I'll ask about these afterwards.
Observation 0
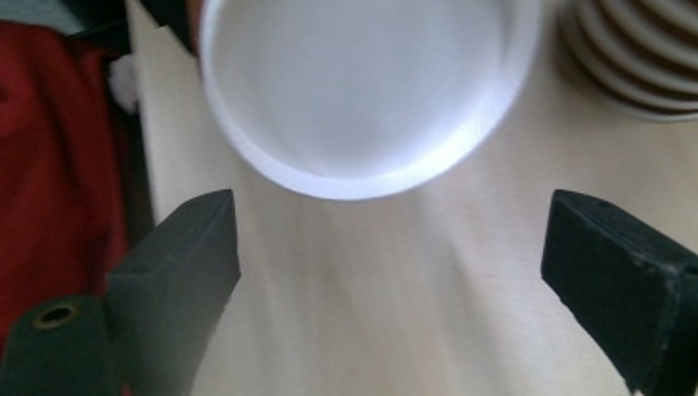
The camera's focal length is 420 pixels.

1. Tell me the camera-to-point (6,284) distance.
Around 20.3 cm
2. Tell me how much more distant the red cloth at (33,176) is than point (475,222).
Around 4.6 cm
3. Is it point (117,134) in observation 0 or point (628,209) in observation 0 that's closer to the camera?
Point (628,209) in observation 0
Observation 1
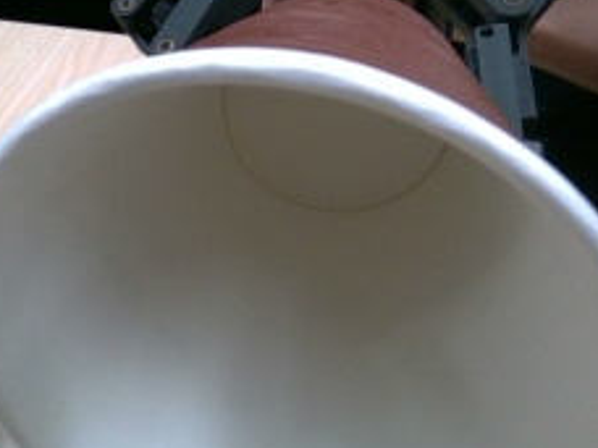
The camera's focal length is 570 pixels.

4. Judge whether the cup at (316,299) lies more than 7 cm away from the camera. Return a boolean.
True
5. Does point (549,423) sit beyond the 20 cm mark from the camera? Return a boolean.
False
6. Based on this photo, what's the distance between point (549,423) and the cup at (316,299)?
Around 5.3 cm
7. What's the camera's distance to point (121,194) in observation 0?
Around 25.6 cm
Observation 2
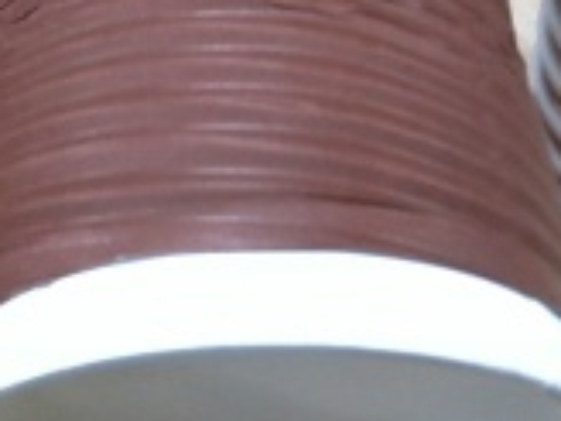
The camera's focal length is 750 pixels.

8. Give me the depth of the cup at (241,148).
Around 5.8 cm
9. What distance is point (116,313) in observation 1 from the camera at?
Around 9.5 cm
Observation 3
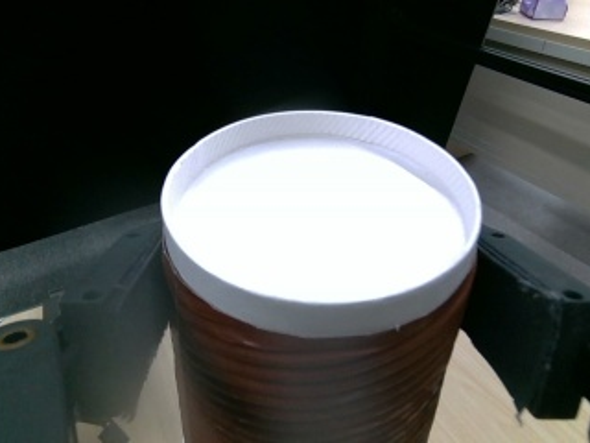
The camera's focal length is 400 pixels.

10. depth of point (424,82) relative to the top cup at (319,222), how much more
Around 121.6 cm
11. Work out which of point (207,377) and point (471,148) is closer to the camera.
Point (207,377)
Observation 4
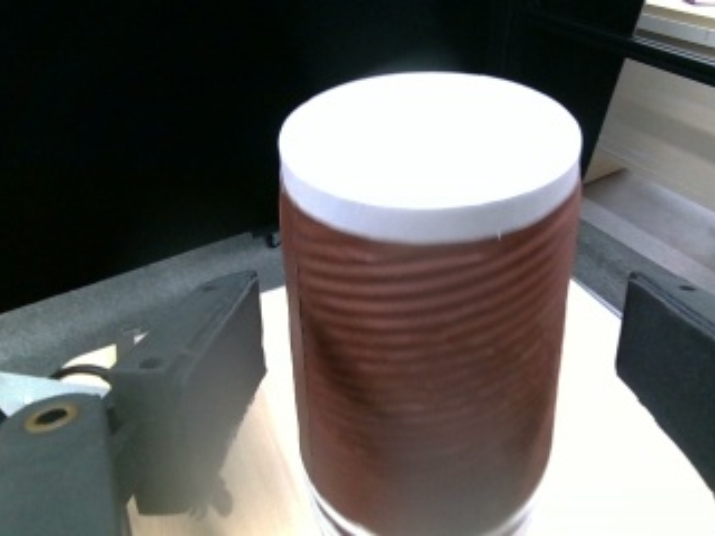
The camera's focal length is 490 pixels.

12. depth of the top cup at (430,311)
Around 8.8 cm
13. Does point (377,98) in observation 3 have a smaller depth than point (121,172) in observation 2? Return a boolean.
False
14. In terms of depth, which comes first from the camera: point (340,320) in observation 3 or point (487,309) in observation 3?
Point (340,320) in observation 3
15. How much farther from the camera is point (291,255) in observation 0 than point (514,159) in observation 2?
11.1 cm
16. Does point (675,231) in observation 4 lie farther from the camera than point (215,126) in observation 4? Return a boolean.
True
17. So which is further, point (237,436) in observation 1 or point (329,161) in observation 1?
Point (329,161) in observation 1
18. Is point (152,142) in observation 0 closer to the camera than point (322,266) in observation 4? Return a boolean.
False
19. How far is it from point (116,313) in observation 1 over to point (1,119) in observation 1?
Around 33.7 cm
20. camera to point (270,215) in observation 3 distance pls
Around 8.1 cm
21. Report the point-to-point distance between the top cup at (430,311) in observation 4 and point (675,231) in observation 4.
Around 197.4 cm
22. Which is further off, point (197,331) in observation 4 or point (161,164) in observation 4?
Point (161,164) in observation 4
